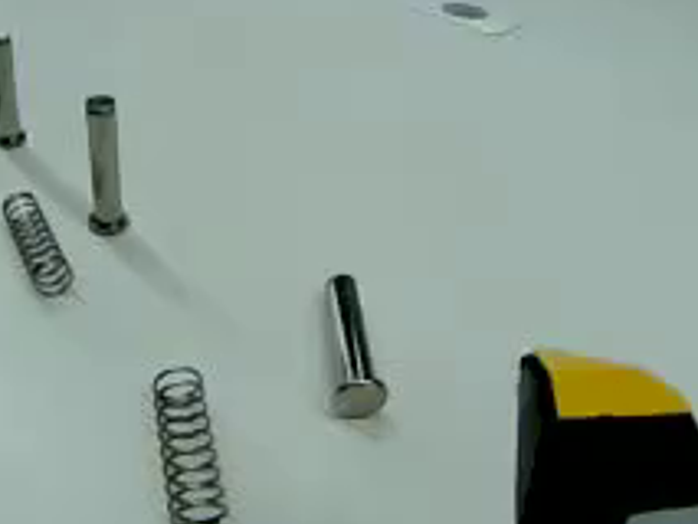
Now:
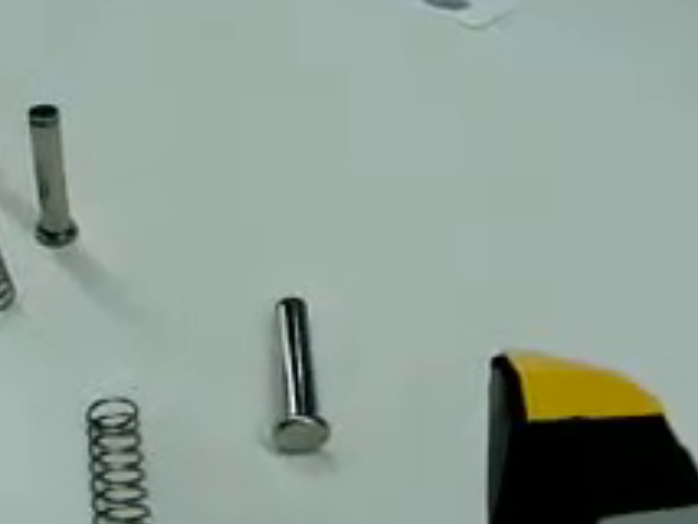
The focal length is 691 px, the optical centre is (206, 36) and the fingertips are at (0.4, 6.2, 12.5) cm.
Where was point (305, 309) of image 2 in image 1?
[355, 285]
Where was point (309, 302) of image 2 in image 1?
[357, 280]
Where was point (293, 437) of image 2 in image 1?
[352, 400]
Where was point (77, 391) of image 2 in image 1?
[139, 364]
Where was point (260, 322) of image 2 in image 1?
[311, 300]
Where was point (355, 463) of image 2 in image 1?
[408, 430]
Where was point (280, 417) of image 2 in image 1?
[338, 383]
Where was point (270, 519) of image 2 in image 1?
[329, 482]
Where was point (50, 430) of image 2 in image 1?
[112, 403]
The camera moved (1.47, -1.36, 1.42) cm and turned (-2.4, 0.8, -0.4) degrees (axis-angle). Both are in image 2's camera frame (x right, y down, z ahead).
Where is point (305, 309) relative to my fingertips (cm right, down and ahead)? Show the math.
Same point in image 1: (355, 285)
Lens distortion: large, but it has little effect on this depth
With the camera's turn undone = (355, 285) rotated by (2.4, -0.8, 0.4) degrees = (341, 253)
Shift in y = 253 - 309 = -56 px
Pixels from centre = 253 - 36 = 217 px
Depth = (focal length * move down - pixels from centre * move ahead) / shift = (691 * (-1.36) - 217 * 1.42) / (-56) = (-939.76 - 308.14) / (-56) = -1247.9 / (-56) = 22.3 cm
Right of the camera ≈ 3.4 cm
Down from the camera ≈ 9.4 cm
From the fingertips = (right, down, depth) - fingertips = (3.4, 9.4, 22.3) - (0.4, 6.2, 12.5) = (3.0, 3.2, 9.8) cm
Between the fingers? no
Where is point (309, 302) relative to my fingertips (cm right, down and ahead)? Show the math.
Same point in image 1: (357, 280)
Lens distortion: large, but it has little effect on this depth
With the camera's turn undone = (357, 280) rotated by (2.4, -0.8, 0.4) degrees = (343, 248)
Shift in y = 248 - 302 = -54 px
Pixels from centre = 248 - 36 = 212 px
Depth = (focal length * move down - pixels from centre * move ahead) / shift = (691 * (-1.36) - 212 * 1.42) / (-54) = (-939.76 - 301.04) / (-54) = -1240.8 / (-54) = 23.0 cm
Right of the camera ≈ 3.6 cm
Down from the camera ≈ 9.4 cm
From the fingertips = (right, down, depth) - fingertips = (3.6, 9.4, 23.0) - (0.4, 6.2, 12.5) = (3.2, 3.2, 10.5) cm
Between the fingers? no
